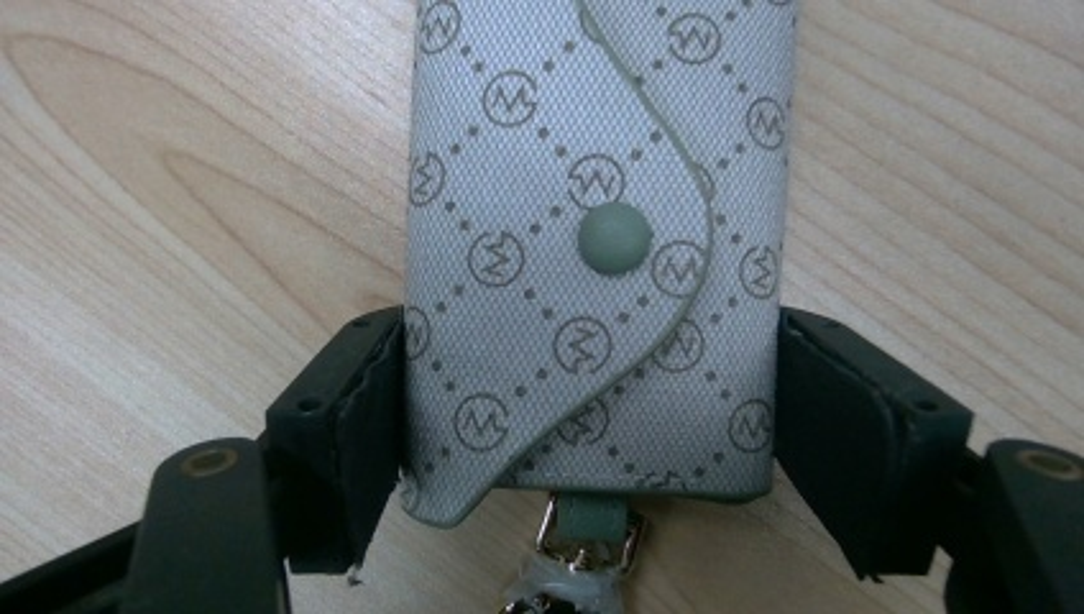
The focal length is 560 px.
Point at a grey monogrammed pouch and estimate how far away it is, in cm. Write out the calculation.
Location: (596, 241)
Endpoints: (410, 259), (778, 264)
Size in pixels = sqrt((778 - 410)^2 + (264 - 259)^2) = 368 px
Actual size: about 5.2 cm
Depth = focal length * actual size / size in pixels = 560 * 5.2 / 368 = 7.9 cm
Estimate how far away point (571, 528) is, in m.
0.086
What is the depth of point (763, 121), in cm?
7.7
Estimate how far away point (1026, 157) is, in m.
0.106
